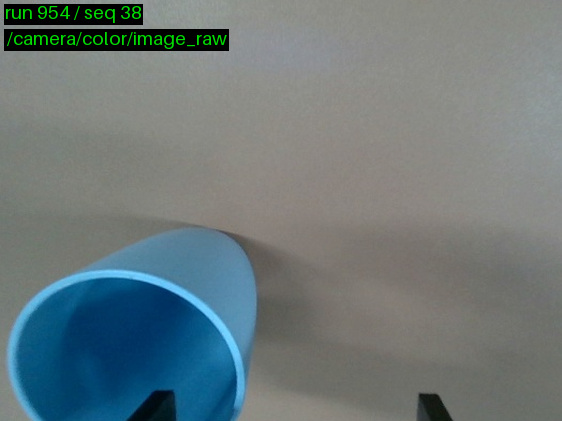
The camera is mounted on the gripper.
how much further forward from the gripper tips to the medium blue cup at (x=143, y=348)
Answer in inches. Estimated 1.5 in.
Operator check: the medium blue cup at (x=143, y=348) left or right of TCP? Left, I think.
